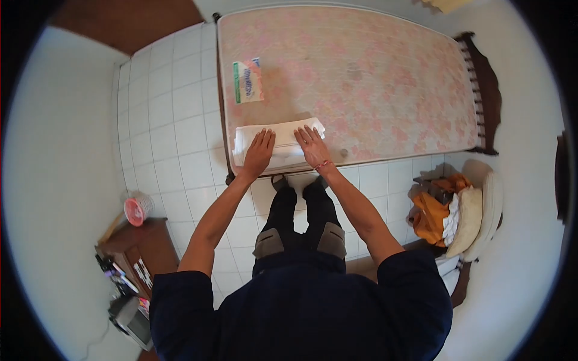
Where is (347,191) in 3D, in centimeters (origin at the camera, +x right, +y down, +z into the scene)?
(17.2, 3.6, 50.6)

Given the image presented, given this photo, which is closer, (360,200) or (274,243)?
(360,200)

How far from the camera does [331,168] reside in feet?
1.878

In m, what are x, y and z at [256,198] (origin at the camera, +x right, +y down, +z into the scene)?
(-0.234, 0.156, 1.448)

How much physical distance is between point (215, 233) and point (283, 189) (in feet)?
2.977

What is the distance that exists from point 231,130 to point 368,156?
72.1 centimetres

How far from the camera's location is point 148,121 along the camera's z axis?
4.300ft

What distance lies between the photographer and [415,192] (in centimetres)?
139.4

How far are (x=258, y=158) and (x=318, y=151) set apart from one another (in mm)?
191

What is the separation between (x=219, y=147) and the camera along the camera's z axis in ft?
4.575

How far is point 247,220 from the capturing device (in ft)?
4.929

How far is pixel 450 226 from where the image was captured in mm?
998

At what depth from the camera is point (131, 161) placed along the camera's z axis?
139.6 centimetres

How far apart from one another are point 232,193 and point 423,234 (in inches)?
64.48

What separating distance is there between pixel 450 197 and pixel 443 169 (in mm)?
671

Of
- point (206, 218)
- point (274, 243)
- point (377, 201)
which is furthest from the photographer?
point (377, 201)

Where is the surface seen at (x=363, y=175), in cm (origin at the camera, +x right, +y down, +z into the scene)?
(64.7, -2.8, 147.5)

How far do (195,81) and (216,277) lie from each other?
75.21 inches

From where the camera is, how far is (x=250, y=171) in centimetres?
57.1

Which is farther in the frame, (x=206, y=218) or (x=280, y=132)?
(x=280, y=132)

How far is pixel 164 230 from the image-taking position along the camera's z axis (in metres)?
1.502

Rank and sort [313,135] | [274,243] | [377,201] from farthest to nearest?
[377,201], [274,243], [313,135]

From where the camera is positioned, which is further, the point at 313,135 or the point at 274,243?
the point at 274,243
